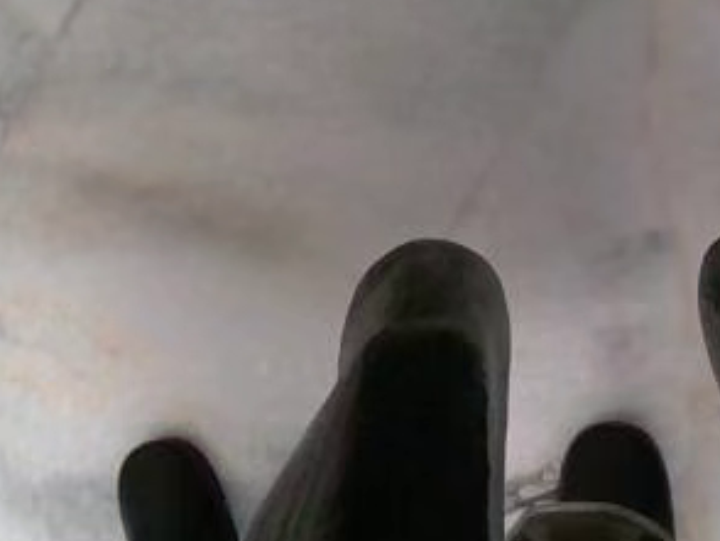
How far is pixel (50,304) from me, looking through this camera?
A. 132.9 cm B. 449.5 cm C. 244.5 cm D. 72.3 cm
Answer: D
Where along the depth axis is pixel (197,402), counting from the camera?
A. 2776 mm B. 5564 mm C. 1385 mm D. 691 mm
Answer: D
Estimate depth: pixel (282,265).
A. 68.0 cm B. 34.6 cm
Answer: A
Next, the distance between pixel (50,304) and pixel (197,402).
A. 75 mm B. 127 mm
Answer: B
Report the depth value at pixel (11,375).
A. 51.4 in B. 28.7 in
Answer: B
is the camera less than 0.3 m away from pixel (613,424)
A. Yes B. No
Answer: B
